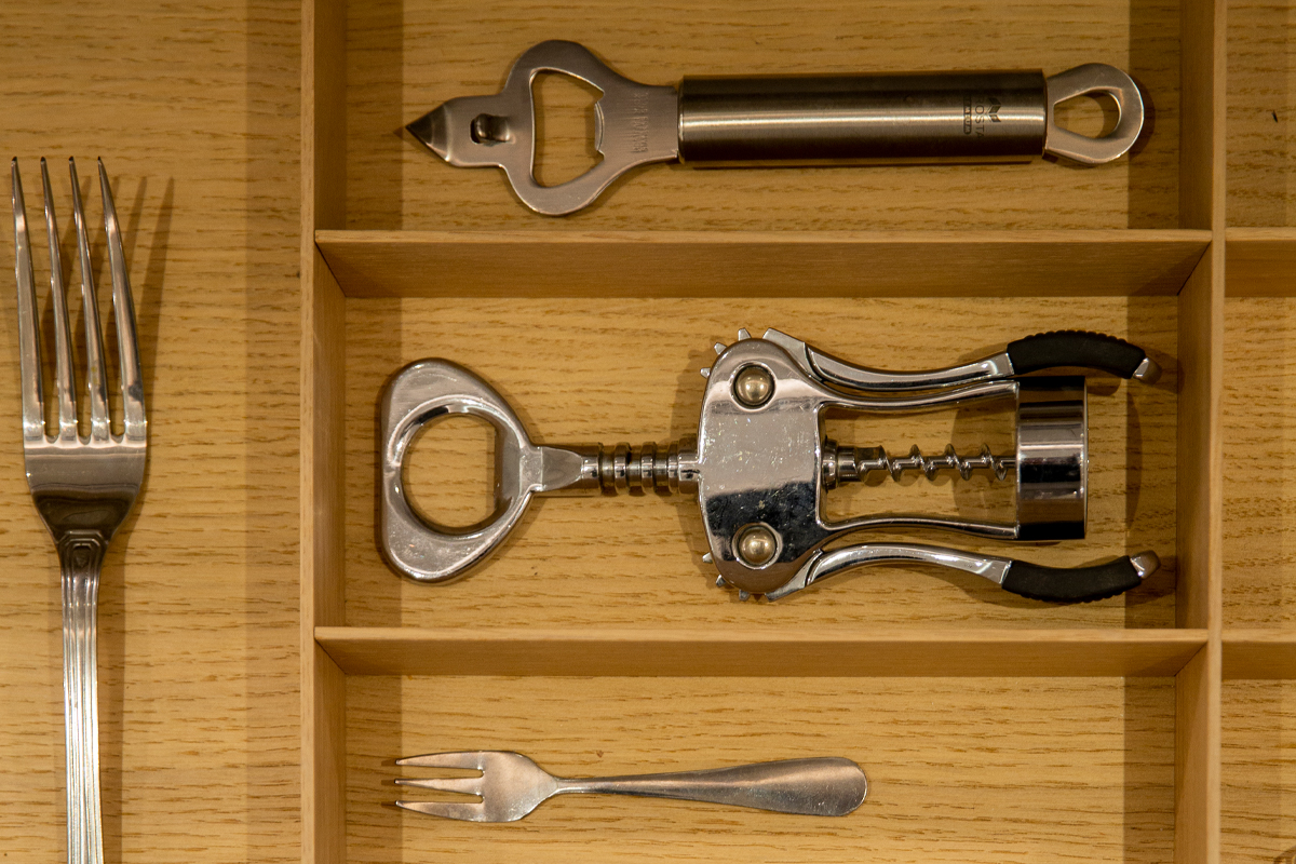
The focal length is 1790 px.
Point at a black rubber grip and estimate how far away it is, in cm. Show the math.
Pixel: (1075, 352)
Edges: (1009, 350), (1146, 355)
Size in pixels = sqrt((1146 - 1009)^2 + (355 - 350)^2) = 137 px
Actual size: about 3.5 cm
Distance from the camera = focal length * actual size / size in pixels = 1790 * 3.5 / 137 = 45.7 cm
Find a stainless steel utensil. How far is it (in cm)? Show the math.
Pixel: (788, 466)
Edges: (387, 472), (1087, 459)
Size in pixels = sqrt((1087 - 387)^2 + (472 - 459)^2) = 700 px
Actual size: about 17.9 cm
Distance from the camera = focal length * actual size / size in pixels = 1790 * 17.9 / 700 = 45.8 cm
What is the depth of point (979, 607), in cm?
46.7
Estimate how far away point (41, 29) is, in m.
0.484
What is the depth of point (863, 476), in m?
0.466
